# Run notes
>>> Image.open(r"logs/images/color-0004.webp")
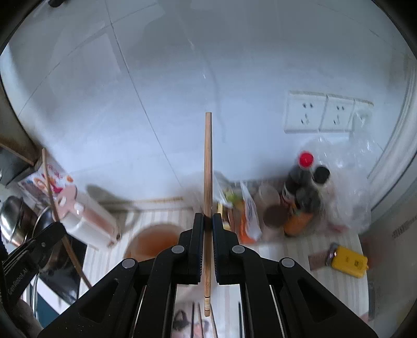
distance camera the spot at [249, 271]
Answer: 59 mm
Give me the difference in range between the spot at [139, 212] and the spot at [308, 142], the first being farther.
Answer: 224 mm
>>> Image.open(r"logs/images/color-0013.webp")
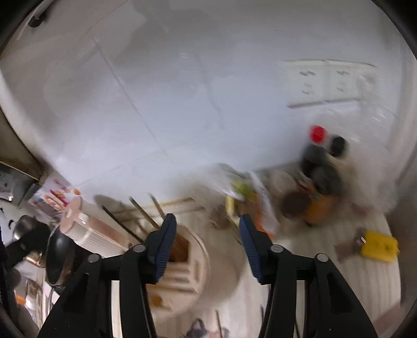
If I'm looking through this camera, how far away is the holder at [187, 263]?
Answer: 195 mm
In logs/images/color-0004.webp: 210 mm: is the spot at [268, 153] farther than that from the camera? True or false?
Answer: True
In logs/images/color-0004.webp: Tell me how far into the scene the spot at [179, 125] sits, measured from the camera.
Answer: 298 mm
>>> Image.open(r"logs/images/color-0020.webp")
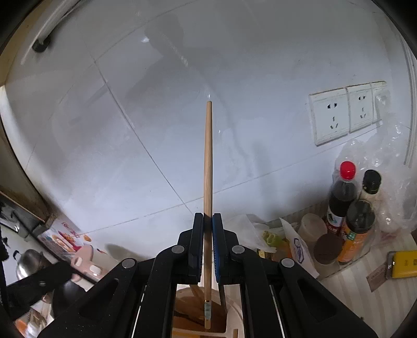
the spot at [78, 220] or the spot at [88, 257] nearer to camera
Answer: The spot at [88, 257]
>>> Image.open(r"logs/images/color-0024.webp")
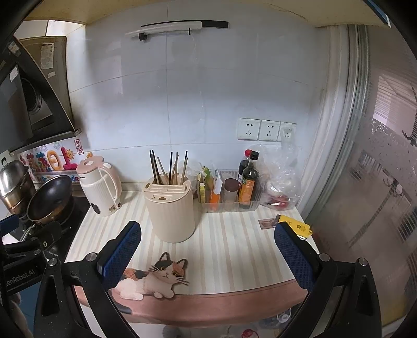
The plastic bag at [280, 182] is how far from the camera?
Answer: 593 mm
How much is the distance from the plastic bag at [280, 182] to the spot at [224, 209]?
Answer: 253 mm
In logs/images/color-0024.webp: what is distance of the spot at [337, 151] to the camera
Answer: 493 mm
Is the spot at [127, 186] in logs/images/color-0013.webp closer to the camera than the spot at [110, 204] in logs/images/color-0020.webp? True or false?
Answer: False
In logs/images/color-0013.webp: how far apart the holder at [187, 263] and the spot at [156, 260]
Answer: 143 mm
